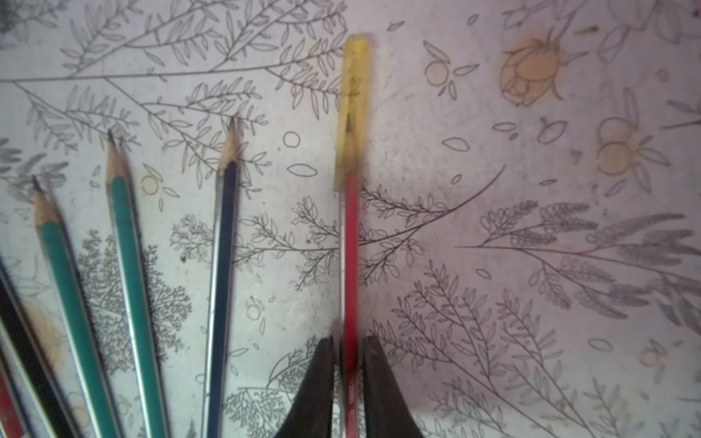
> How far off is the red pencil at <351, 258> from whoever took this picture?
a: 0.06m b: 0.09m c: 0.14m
b
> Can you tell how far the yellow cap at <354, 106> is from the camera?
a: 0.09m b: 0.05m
a
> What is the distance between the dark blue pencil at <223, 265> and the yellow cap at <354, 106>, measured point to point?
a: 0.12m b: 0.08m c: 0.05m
b
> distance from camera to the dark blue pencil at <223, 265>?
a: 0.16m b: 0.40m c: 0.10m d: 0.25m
c
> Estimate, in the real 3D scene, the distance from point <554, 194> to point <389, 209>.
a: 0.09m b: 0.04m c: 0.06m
c
